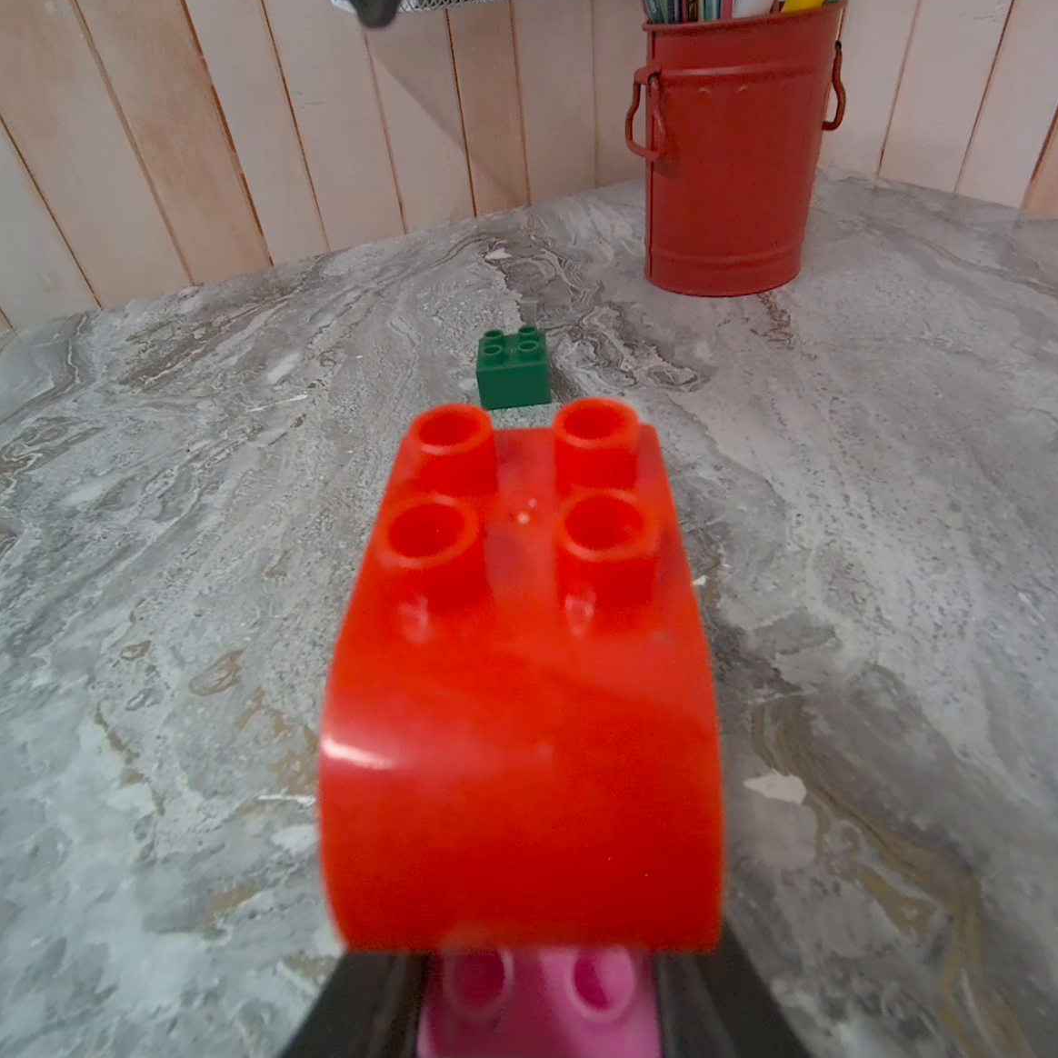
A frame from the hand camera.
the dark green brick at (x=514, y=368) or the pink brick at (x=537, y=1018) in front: the pink brick
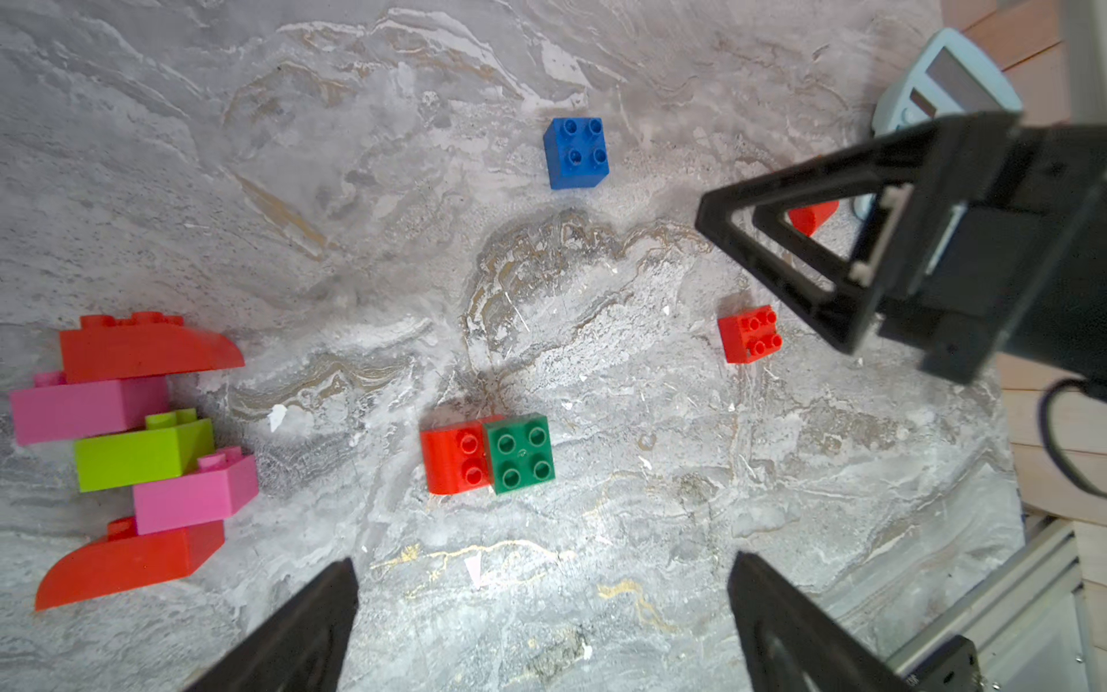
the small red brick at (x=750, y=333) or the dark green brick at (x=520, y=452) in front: the dark green brick
